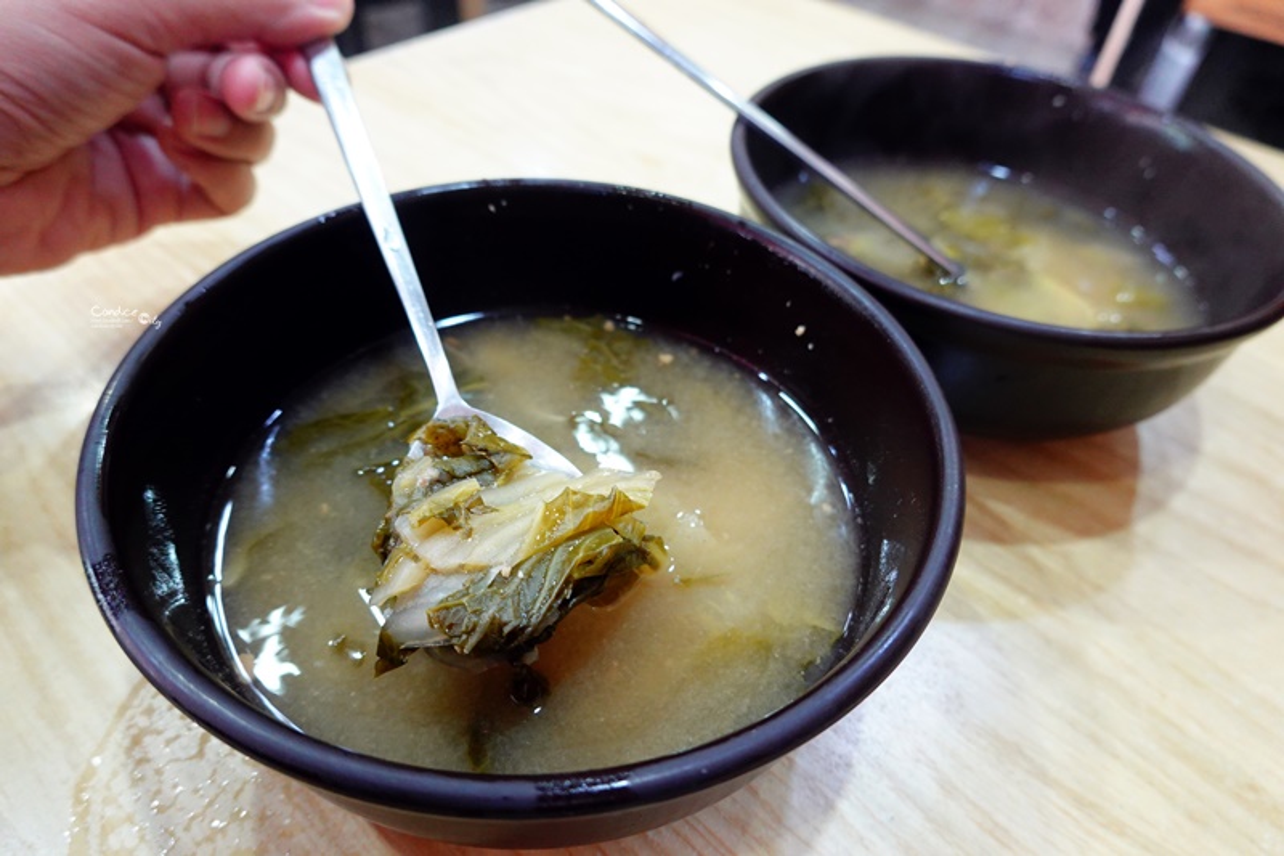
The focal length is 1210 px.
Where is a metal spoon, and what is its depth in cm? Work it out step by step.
Location: (400, 252)
Endpoints: (307, 47), (544, 468)
Span in the image = sqrt((544 - 307)^2 + (468 - 47)^2) = 483 px
True span ≈ 10.8 cm
Distance = focal length * true span / span in the image = 1210 * 10.8 / 483 = 27.1 cm
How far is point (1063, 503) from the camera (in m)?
0.303
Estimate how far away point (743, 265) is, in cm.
28.5
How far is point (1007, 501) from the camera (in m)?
0.303
